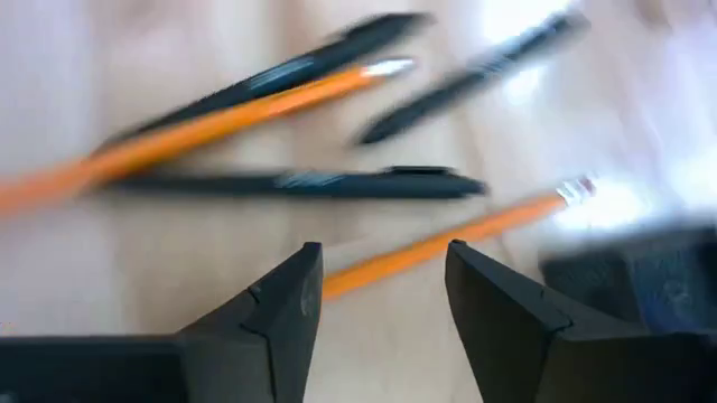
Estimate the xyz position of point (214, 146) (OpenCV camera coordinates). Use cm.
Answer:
(-5.1, -2.0, 13.2)

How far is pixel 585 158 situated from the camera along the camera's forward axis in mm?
187

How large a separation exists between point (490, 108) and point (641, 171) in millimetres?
100

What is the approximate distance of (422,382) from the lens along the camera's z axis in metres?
0.14

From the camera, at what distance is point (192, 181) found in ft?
0.40

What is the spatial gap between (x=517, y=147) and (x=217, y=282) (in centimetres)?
14.5

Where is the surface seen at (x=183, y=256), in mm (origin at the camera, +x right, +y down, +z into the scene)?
(-58, 19, 121)

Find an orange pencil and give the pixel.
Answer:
[448, 241]

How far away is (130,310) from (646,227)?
0.782ft

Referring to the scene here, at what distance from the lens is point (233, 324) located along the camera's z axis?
0.06m

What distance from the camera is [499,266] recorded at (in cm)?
8.7

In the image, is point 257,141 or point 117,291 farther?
point 257,141

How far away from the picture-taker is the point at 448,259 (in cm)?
10.4

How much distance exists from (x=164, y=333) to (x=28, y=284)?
0.133 feet

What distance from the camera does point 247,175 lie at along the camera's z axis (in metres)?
0.13

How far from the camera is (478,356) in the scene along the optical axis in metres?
0.09

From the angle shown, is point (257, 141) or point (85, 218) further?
point (257, 141)

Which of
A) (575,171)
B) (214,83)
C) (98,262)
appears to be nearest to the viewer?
(98,262)
